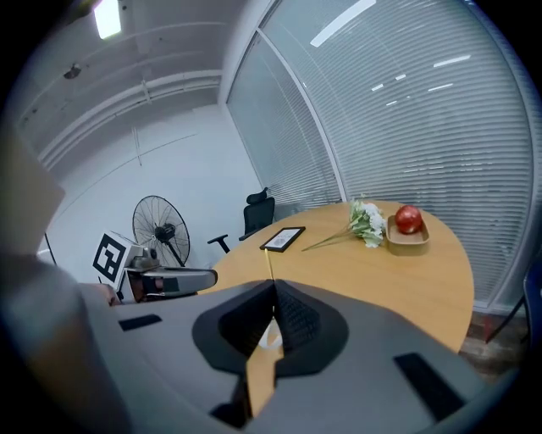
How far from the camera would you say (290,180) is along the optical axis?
1174 millimetres

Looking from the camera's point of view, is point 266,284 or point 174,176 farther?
point 174,176

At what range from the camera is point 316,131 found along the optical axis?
0.73 m

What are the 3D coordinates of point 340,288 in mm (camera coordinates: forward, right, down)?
(249, 155, 162)

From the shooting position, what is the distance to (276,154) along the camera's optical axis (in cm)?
116.0

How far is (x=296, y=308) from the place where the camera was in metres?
0.07

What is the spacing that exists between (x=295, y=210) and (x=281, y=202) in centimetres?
22.9

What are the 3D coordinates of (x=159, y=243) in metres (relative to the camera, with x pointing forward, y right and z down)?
(1.044, -1.161, 0.269)

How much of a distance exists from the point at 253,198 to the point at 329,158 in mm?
1015

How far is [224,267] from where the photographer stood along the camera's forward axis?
0.57 meters

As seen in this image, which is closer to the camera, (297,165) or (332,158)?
(332,158)

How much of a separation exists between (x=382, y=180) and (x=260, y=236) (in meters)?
0.78

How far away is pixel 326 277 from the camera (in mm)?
298

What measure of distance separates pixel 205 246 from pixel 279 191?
3.839 feet

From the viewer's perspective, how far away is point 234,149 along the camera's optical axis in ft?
5.13

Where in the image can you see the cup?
(269, 337)

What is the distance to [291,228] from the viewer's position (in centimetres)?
68.7

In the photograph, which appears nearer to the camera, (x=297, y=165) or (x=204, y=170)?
(x=297, y=165)
